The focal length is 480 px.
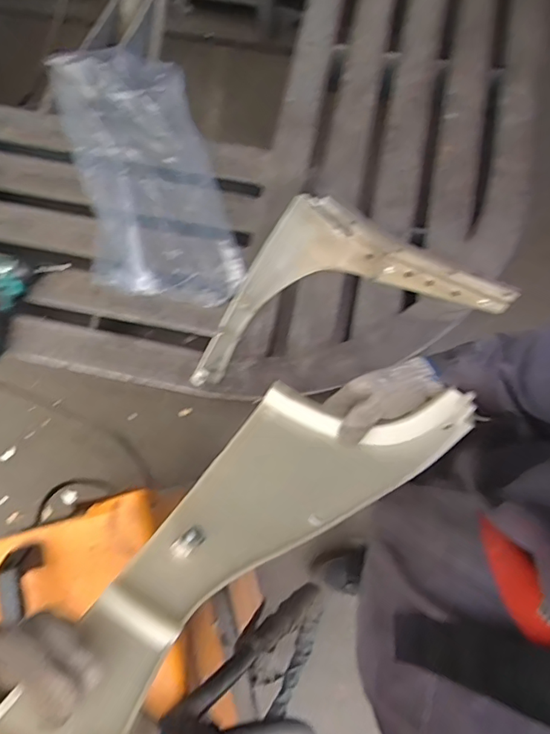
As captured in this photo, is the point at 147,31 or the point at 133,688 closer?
the point at 133,688

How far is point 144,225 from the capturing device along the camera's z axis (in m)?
0.92

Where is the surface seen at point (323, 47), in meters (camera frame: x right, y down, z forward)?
(0.111, -0.733, 1.103)

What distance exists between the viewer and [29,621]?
25.6cm

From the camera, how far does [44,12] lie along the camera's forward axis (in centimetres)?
184.9

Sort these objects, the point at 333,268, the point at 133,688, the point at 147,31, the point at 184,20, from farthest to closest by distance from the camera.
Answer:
the point at 184,20 > the point at 147,31 > the point at 333,268 > the point at 133,688

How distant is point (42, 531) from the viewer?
0.55m

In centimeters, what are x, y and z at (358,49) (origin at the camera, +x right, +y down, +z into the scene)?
(18.4, -70.2, 106.6)

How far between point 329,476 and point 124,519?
0.24 meters

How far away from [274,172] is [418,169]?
30.0 cm

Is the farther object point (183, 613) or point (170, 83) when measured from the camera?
point (170, 83)

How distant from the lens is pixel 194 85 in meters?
1.68

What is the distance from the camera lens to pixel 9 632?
244 millimetres

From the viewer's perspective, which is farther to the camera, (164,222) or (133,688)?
(164,222)

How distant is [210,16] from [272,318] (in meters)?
1.22

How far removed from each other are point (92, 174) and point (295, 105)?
456 millimetres

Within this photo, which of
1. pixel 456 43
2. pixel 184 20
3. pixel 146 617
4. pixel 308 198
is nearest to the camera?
pixel 146 617

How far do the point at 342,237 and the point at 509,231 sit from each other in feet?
1.25

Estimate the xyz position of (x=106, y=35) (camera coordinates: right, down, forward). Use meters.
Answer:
(-0.441, -0.864, 1.244)

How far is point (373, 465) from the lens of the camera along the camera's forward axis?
1.659 feet

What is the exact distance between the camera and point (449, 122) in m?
1.05

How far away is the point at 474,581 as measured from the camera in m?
0.34

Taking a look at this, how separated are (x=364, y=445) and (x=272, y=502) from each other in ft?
0.44
